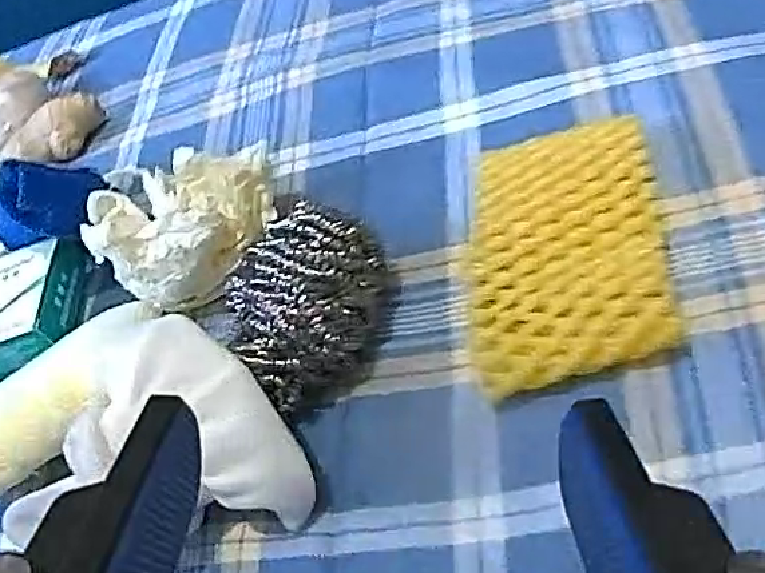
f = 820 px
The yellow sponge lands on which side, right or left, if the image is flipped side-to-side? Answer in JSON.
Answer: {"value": "left"}
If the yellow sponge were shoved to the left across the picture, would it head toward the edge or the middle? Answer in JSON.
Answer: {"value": "the middle"}
